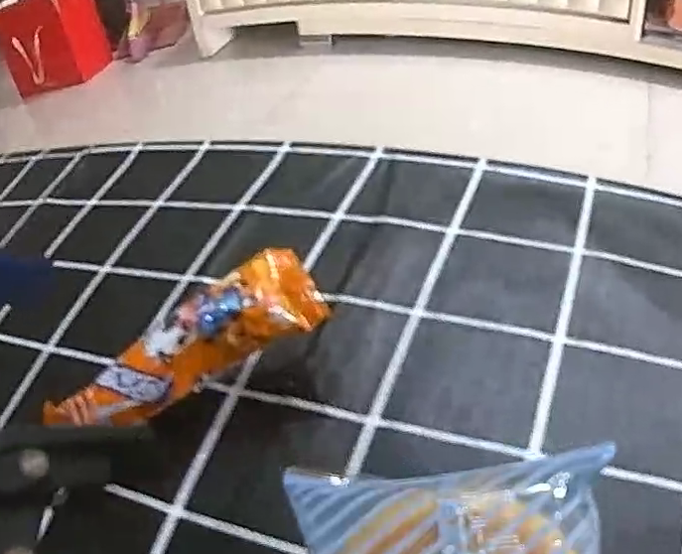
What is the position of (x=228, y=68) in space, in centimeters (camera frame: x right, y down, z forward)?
(-31.3, -56.8, 155.6)

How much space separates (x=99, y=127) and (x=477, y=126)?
3.168 ft

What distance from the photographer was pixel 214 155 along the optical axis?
13.39 inches

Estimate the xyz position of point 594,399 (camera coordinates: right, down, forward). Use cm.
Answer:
(8.3, 3.9, 18.5)

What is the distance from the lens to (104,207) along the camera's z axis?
32.9 centimetres

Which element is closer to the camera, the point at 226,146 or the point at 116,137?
the point at 226,146

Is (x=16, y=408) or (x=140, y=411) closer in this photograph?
(x=140, y=411)

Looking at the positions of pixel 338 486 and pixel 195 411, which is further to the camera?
pixel 195 411

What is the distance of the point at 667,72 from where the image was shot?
48.34 inches

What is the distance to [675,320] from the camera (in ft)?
0.667

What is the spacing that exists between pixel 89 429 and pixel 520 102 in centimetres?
118.6

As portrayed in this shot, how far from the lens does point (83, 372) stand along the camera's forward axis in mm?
240

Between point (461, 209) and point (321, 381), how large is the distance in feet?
0.342

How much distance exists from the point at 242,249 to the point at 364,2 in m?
1.306

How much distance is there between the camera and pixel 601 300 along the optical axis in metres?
0.216

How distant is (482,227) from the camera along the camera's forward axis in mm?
255

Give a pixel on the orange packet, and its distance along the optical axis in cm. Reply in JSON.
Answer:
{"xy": [218, 333], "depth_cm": 19.3}

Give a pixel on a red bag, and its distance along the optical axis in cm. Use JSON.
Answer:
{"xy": [55, 35], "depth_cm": 166.8}

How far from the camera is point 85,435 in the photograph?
0.451 ft
